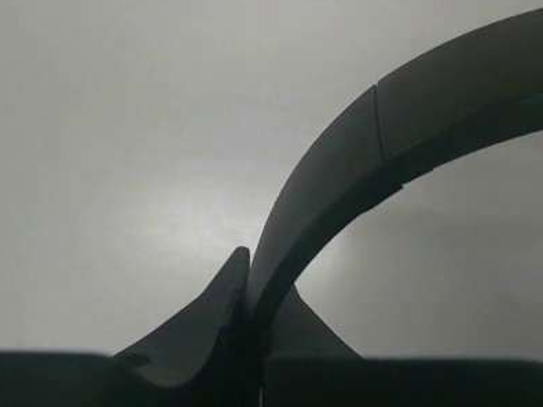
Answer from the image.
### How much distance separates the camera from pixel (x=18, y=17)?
It's about 13.6 inches away.

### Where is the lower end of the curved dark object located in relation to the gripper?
The lower end of the curved dark object is between the fingers of the gripper.

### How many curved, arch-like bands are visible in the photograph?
One curved, arch-like band is visible.

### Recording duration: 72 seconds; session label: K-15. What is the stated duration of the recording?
72 seconds

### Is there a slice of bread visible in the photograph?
No, there is no slice of bread visible in the photograph.

